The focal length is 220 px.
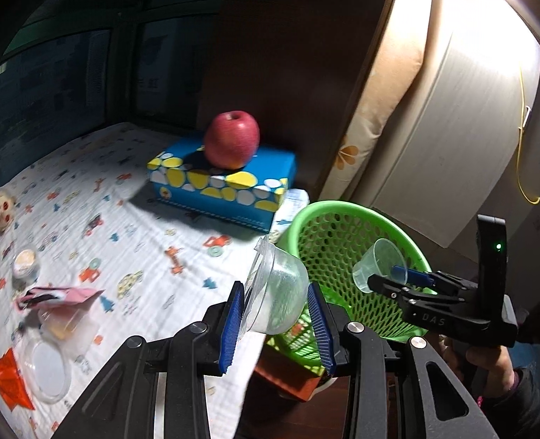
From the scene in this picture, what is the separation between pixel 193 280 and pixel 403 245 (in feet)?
1.215

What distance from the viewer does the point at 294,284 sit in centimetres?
11.6

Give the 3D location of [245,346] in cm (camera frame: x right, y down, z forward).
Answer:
(-2.8, 14.2, 21.2)

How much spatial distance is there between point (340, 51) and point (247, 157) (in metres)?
0.249

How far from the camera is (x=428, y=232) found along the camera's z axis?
0.616 m

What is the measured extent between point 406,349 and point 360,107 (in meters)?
0.681

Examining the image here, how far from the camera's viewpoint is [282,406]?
0.559 m

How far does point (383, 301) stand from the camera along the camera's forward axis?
0.362 metres

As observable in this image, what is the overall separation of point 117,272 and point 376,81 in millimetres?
762

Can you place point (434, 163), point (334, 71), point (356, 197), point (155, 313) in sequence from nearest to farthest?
point (155, 313) → point (334, 71) → point (434, 163) → point (356, 197)

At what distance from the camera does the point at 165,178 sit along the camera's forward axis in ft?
1.025

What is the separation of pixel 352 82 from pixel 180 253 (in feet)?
1.283

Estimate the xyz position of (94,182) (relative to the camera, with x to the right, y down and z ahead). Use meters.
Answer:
(-0.395, -0.090, 0.365)

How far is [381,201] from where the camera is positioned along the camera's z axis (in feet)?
2.095

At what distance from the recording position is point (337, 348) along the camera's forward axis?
66 millimetres

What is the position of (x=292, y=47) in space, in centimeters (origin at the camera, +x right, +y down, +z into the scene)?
(3.7, -30.4, 29.0)

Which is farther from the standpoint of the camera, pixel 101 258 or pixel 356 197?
pixel 356 197

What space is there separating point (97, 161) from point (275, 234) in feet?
1.670

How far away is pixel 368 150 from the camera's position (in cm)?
65.1

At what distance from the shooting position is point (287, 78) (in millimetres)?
330

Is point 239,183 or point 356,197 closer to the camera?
point 239,183

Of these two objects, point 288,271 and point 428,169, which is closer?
point 288,271

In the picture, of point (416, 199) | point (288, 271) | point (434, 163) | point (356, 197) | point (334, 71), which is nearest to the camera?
point (288, 271)
